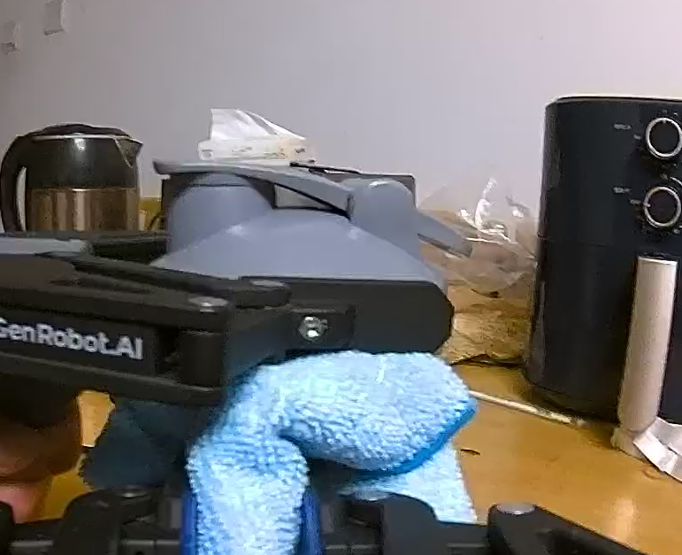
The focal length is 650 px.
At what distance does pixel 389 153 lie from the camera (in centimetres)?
113.2

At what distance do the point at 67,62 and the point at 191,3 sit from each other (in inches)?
17.77

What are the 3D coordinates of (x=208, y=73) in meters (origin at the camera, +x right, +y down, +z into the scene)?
(-0.269, -0.430, 1.315)

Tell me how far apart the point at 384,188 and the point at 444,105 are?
93.2cm

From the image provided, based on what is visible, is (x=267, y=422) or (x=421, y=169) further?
(x=421, y=169)

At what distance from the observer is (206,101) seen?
1324 millimetres

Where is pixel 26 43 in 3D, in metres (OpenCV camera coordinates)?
(-0.872, -0.681, 1.635)

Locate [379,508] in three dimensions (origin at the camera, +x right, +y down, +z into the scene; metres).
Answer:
(0.006, 0.034, 0.092)

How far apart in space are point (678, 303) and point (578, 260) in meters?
0.102

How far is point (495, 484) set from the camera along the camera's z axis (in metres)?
0.441

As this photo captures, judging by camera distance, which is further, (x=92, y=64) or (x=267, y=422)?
(x=92, y=64)

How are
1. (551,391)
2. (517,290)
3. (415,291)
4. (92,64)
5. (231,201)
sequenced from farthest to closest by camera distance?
1. (92,64)
2. (517,290)
3. (551,391)
4. (231,201)
5. (415,291)

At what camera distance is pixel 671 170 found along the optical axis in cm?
50.0

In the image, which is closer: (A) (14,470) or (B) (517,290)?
(A) (14,470)

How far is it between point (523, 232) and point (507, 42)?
35.4 centimetres

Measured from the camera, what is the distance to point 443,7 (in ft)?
3.425

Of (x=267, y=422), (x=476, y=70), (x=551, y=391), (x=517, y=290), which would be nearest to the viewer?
(x=267, y=422)

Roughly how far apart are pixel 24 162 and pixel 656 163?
0.752 meters

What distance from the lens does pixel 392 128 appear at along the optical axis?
1.122 metres

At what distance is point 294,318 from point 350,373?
1.7 cm

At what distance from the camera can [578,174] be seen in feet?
1.842

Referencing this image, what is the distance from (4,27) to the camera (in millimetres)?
1685

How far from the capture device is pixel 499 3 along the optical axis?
3.263 ft
